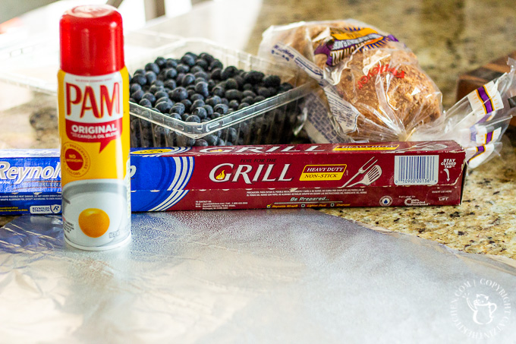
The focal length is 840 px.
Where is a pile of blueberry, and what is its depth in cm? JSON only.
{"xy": [199, 93], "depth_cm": 88.5}
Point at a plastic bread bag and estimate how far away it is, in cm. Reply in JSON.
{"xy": [356, 80], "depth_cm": 86.8}
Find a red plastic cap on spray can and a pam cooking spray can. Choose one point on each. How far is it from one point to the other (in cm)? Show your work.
Red plastic cap on spray can: pixel (92, 40), depth ≈ 66.7 cm
Pam cooking spray can: pixel (94, 128), depth ≈ 69.7 cm
Gap in the image plane ≈ 6.9 cm
Depth gap = 69.7 − 66.7 = 3.0 cm
Straight-line distance = √(gap in the image plane² + depth gap²) = √(6.9² + 3.0²) = 7.5 cm
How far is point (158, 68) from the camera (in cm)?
93.6
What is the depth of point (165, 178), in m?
0.787
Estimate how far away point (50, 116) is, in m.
0.991
